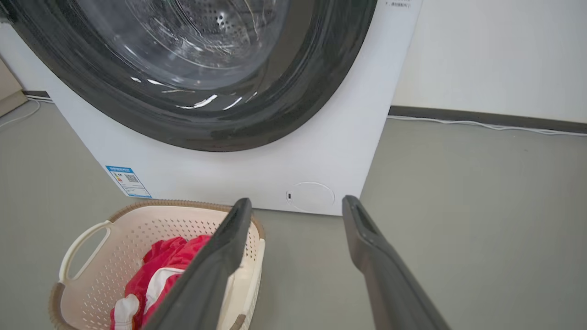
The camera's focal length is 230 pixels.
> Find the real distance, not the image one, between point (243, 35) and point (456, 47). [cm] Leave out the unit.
65.6
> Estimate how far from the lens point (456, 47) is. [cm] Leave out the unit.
64.7
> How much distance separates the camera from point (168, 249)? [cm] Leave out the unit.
46.4
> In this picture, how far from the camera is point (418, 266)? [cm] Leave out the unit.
48.5
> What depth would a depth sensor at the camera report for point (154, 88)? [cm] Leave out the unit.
37.1
